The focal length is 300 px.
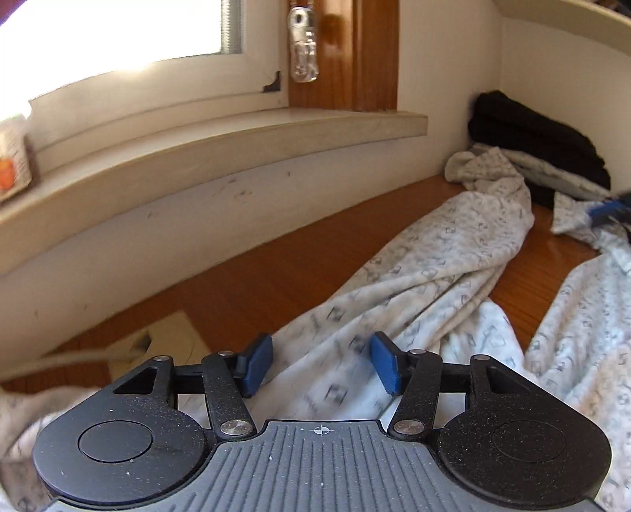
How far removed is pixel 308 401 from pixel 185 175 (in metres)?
0.14

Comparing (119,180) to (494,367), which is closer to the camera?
(494,367)

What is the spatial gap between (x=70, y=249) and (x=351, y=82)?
0.942 ft

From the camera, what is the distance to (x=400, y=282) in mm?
179

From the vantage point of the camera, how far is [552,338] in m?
0.15

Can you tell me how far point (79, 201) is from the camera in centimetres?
11.2

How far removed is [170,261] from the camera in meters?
0.21

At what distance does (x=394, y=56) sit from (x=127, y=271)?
0.34m

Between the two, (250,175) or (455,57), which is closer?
(250,175)

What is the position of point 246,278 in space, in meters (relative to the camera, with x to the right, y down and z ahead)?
(-0.059, 0.009, 0.229)

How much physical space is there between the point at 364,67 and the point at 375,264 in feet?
0.67

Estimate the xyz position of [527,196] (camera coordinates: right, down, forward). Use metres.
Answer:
(0.319, -0.110, 0.370)

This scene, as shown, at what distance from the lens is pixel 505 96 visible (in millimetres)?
554

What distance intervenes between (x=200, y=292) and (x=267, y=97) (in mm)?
239

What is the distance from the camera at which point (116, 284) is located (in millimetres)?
179

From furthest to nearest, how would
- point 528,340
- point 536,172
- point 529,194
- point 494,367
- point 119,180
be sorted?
point 536,172, point 529,194, point 528,340, point 119,180, point 494,367

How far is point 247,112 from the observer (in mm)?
296

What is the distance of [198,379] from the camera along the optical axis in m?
0.10

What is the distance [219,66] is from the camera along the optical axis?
0.25 m

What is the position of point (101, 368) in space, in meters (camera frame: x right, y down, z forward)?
(-0.143, 0.066, 0.144)

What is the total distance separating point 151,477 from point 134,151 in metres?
0.18

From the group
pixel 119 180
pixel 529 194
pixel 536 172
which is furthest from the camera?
pixel 536 172

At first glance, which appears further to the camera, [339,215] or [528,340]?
[339,215]
